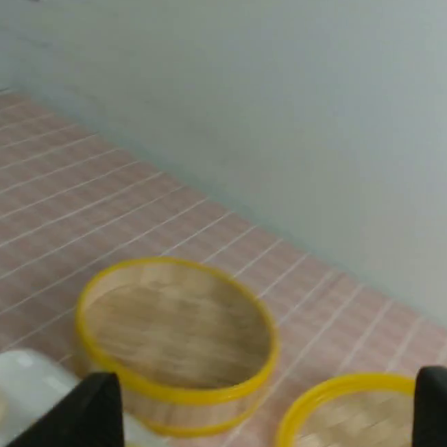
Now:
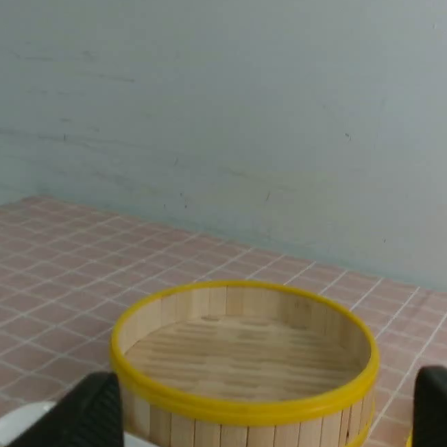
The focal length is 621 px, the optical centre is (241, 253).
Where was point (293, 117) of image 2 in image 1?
[262, 101]
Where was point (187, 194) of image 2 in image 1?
[158, 134]
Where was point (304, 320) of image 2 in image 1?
[232, 301]
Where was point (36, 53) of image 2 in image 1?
out of view
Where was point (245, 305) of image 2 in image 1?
[188, 278]
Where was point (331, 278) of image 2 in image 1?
[265, 245]
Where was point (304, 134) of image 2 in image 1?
[269, 119]
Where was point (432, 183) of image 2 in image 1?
[363, 192]
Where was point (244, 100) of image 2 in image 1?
[223, 72]
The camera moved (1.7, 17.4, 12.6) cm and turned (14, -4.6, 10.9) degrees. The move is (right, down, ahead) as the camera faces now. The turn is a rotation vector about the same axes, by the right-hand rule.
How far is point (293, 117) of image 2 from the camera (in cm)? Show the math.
In image 1: (262, 101)
Lens distortion: small
Without the rotation = (262, 101) rotated by (-14, 4.6, -10.9) degrees = (296, 249)
Shift in y = 249 - 117 = 132 px
Pixels from centre = 249 - 253 = -4 px
Depth = (focal length * move down - pixels from centre * move ahead) / shift = (621 * 17.4 - (-4) * 12.6) / 132 = (10805.4 - (-50.4)) / 132 = 10855.8 / 132 = 82.2 cm
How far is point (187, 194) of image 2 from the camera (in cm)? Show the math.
In image 1: (158, 134)
Lens distortion: small
Without the rotation = (158, 134) rotated by (-14, 4.6, -10.9) degrees = (203, 299)
Shift in y = 299 - 194 = 105 px
Pixels from centre = 299 - 253 = 46 px
Depth = (focal length * move down - pixels from centre * move ahead) / shift = (621 * 17.4 - 46 * 12.6) / 105 = (10805.4 - 579.6) / 105 = 10225.8 / 105 = 97.4 cm
